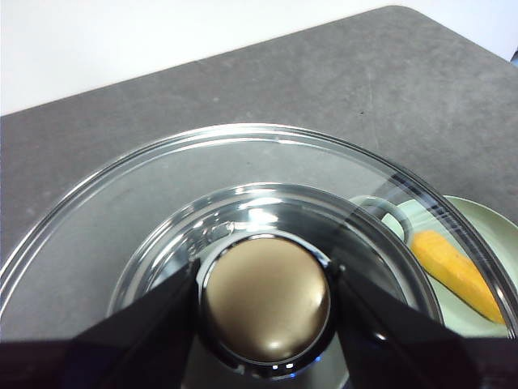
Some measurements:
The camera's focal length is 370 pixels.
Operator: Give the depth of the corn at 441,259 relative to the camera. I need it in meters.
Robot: 0.420 meters
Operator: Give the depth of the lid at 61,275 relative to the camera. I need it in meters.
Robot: 0.429 meters
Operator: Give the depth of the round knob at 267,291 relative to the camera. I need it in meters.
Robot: 0.107 meters
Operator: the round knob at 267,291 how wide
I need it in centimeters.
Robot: 3.6 centimeters
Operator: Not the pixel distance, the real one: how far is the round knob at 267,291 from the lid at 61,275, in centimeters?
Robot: 40.5 centimeters
